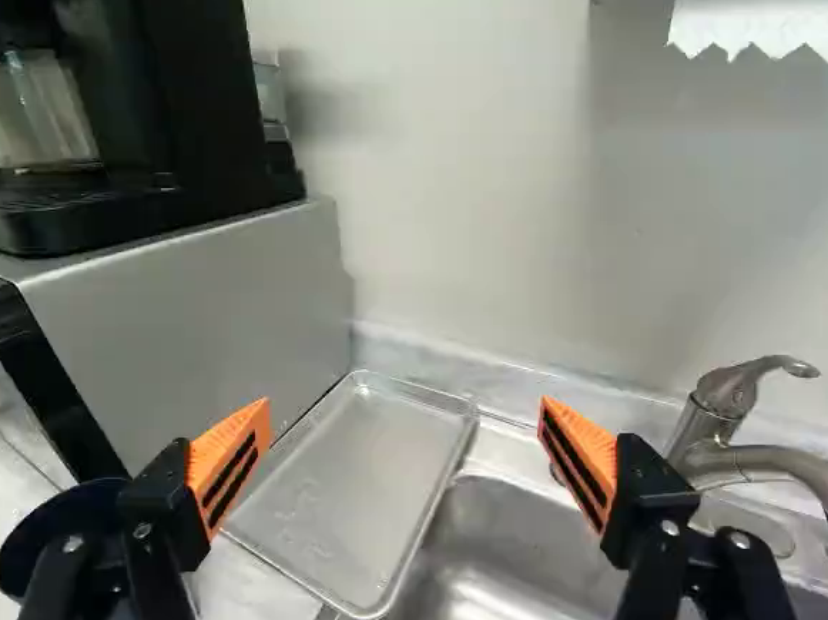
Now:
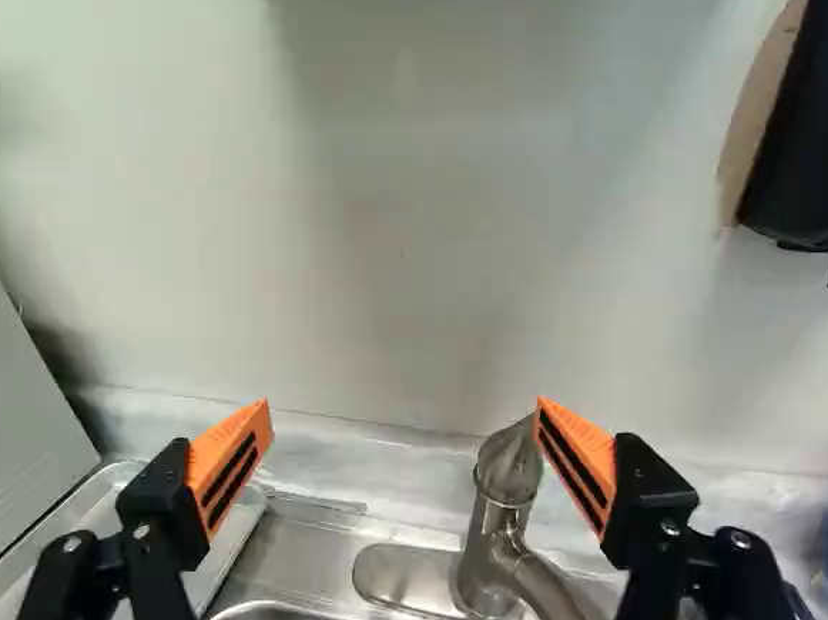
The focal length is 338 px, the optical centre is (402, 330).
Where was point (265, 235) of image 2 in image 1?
[527, 212]
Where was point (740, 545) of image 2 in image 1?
on the gripper
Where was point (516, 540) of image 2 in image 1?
[724, 444]
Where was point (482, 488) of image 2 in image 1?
[701, 405]
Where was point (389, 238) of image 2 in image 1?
[633, 219]
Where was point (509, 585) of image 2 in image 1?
[721, 469]
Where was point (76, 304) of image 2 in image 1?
[355, 254]
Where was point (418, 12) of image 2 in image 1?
[705, 60]
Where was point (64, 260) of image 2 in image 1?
[360, 222]
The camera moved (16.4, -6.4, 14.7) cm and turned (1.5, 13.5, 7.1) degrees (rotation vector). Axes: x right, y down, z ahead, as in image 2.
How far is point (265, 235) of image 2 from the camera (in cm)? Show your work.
Match in image 1: (527, 212)
Lens distortion: small
Corrected for the turn = (527, 212) rotated by (-1.5, -13.5, -7.1) degrees = (428, 219)
Parallax in x = 428 - 265 = 163 px
Pixels from centre = 428 - 402 = 26 px
Depth = (focal length × move right - pixels from centre × move ahead) / parallax = (338 × 16.4 - 26 × 14.7) / 163 = (5543.2 - 382.2) / 163 = 5161 / 163 = 31.7 cm
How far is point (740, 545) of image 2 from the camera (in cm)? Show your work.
Match in image 1: it moves with the camera, so can't triangulate
Depth ≈ 9.5 cm
